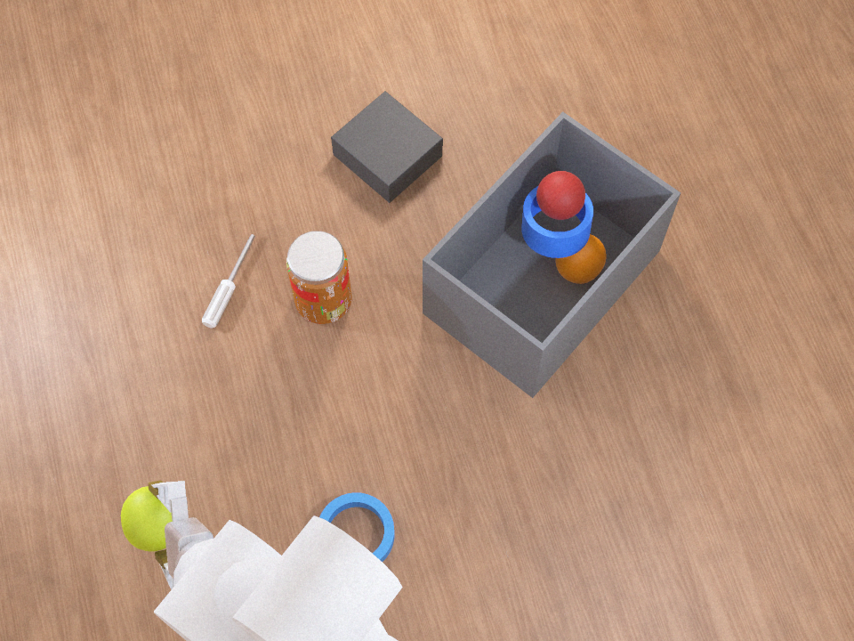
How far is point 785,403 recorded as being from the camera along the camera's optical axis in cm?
174.8

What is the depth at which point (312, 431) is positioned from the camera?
1.731 metres

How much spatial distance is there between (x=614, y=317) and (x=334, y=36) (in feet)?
2.106

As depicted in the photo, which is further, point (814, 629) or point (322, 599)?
point (814, 629)

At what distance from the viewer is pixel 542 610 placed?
5.352 feet

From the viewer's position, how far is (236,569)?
123.0 cm

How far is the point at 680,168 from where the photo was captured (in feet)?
6.242

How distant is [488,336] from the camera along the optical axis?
5.550ft

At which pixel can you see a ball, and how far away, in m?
(560,195), 1.693 m

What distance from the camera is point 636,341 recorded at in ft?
5.861

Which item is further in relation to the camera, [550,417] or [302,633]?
[550,417]

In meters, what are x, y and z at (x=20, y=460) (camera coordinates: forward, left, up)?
(1.714, 0.553, -0.190)

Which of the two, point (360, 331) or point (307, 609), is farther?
point (360, 331)

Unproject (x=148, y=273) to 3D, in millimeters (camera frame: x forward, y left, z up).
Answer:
(1830, 405, 68)

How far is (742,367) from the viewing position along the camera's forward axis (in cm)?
177.0

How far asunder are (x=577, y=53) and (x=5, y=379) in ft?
3.258

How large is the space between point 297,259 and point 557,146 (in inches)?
16.25

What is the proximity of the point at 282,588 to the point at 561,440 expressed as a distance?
2.251 feet
